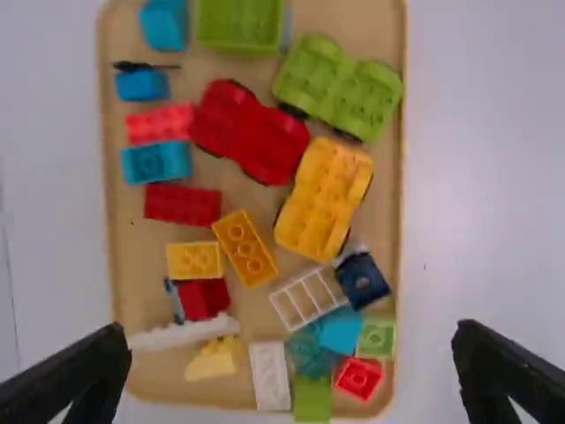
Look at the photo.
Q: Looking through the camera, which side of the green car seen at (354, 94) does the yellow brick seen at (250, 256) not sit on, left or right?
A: right
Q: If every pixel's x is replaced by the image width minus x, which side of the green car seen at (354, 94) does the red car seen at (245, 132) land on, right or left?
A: right
